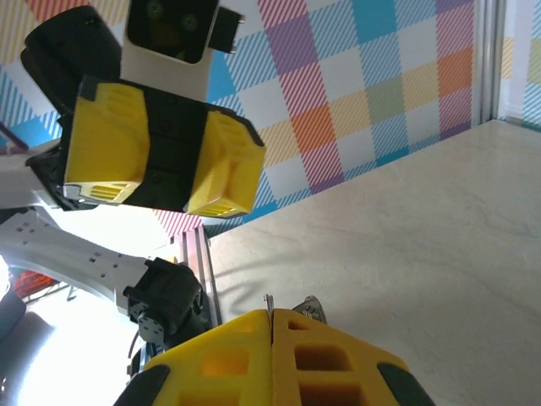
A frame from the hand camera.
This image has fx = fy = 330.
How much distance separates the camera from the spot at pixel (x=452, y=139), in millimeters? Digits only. 743
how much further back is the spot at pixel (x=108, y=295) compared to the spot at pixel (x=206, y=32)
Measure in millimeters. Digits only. 226
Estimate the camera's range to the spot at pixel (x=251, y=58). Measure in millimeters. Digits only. 620
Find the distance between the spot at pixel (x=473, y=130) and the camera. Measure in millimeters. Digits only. 742
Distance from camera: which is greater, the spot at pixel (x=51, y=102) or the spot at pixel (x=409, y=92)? spot at pixel (x=409, y=92)
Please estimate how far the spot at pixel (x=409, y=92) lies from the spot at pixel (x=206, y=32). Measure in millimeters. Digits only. 681
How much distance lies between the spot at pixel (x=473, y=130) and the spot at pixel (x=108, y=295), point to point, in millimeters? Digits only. 792
